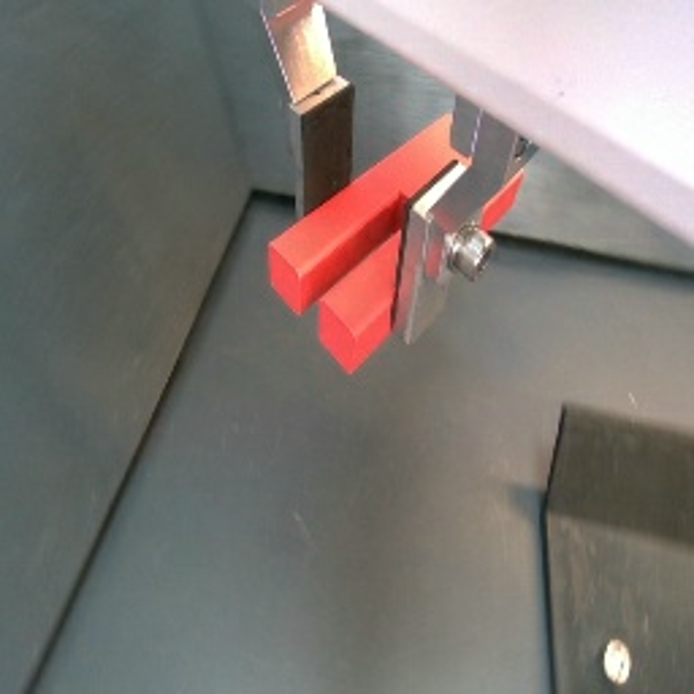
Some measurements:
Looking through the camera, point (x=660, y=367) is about 25.1 centimetres away.
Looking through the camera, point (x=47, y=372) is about 19.4 centimetres away.
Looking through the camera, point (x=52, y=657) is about 18.1 centimetres away.
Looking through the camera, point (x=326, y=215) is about 15.4 centimetres away.
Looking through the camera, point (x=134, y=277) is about 23.5 centimetres away.
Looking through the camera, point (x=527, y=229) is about 28.8 centimetres away.
